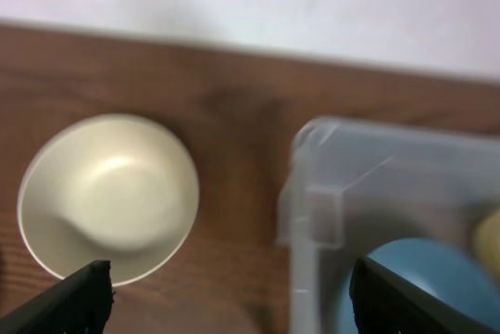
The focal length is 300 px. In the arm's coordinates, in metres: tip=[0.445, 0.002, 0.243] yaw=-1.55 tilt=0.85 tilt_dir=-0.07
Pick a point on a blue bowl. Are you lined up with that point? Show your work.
Blue bowl: pixel (431, 264)
Spot straight below the gripper: (201, 286)
Gap right in the image ≈ 0.217 m
Gap up in the image ≈ 0.019 m
Image right, in the arm's axes = (cos(yaw), sin(yaw)) = (cos(-1.55), sin(-1.55)) = (0.021, -1.000)
Image up, in the arm's axes = (-sin(yaw), cos(yaw)) = (1.000, 0.021)
Move = gap right × image right + gap up × image up = 0.217 × (0.021, -1.000) + 0.019 × (1.000, 0.021) = (0.024, -0.217) m
Goal = tip + move = (0.445, 0.002) + (0.024, -0.217) = (0.469, -0.215) m
Distance to move = √(0.024² + (-0.217)²) = 0.218 m
Lined up (within 0.02 m)? 0.218 ≥ 0.02, so no
